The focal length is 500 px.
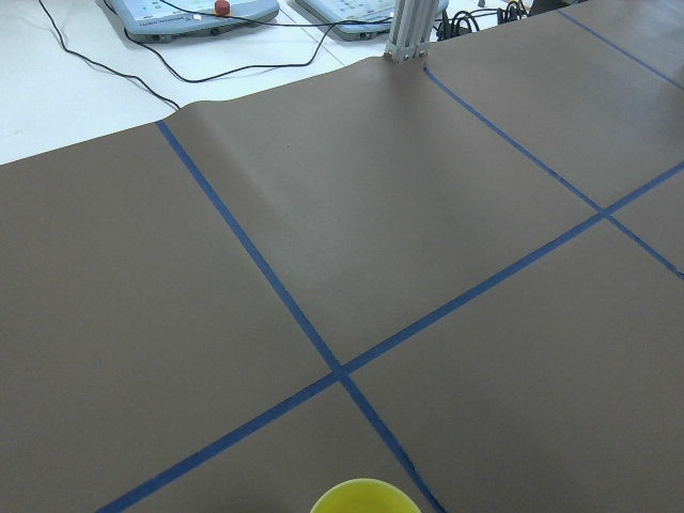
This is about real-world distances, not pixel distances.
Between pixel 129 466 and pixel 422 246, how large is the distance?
29.5 cm

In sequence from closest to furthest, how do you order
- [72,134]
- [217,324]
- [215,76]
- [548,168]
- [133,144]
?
[217,324]
[548,168]
[133,144]
[72,134]
[215,76]

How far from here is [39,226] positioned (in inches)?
19.58

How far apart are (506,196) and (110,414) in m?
0.40

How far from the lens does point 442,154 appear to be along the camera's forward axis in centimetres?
53.6

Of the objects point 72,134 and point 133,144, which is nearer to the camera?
point 133,144

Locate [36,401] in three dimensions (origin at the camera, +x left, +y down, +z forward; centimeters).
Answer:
(23.7, 11.0, 38.4)

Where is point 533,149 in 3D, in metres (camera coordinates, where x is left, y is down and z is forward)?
(-0.209, -0.121, 0.543)

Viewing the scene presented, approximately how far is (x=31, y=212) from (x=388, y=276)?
1.221ft

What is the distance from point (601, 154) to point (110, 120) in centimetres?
69.0

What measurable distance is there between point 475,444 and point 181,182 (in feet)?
1.25

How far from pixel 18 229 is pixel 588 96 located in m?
0.66

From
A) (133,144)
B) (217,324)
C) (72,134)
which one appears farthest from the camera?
(72,134)

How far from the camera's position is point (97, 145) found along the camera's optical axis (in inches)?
22.29

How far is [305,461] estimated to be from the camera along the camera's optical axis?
346 millimetres

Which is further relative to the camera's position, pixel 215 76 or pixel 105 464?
pixel 215 76

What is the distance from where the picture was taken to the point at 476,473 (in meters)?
0.34

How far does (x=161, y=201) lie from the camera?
20.00 inches

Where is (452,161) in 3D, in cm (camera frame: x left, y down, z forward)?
(-11.7, -10.4, 52.9)

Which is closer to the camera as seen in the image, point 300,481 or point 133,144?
point 300,481

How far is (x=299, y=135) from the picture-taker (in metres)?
0.56

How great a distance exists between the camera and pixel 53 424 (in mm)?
372

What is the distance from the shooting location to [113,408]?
1.240 ft
